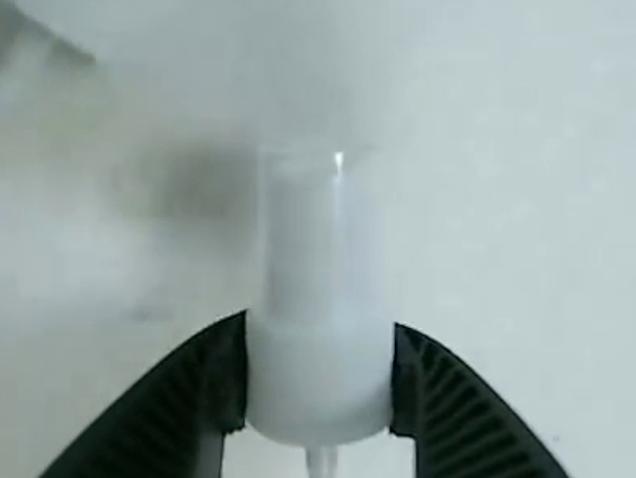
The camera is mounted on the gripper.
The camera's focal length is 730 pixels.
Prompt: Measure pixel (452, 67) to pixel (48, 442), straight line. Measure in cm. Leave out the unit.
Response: 11.4

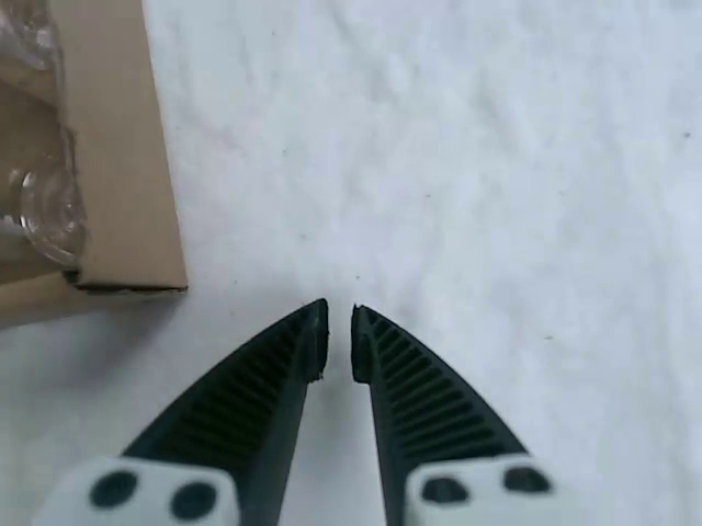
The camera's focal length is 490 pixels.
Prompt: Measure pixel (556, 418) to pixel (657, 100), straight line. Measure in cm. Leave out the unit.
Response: 11.7

